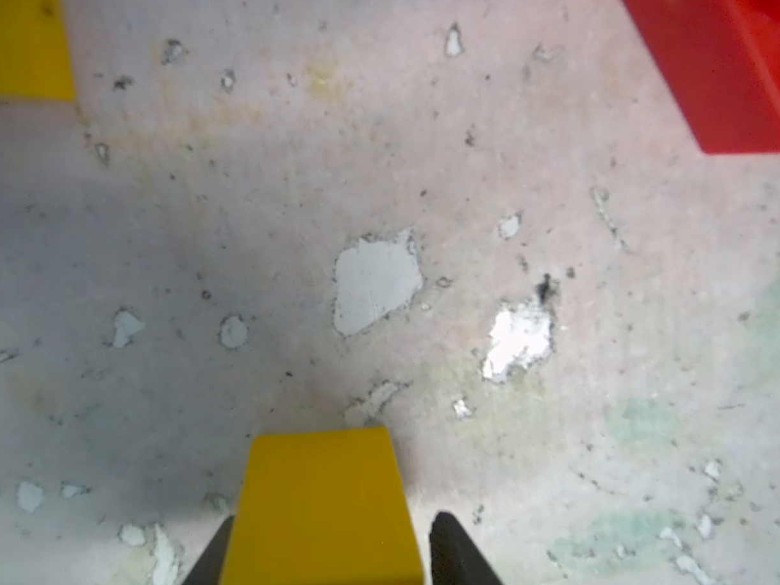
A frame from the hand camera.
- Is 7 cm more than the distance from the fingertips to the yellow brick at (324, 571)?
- Yes.
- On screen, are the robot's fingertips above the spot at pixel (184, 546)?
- Yes.
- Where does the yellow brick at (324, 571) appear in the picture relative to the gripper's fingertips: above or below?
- Below.
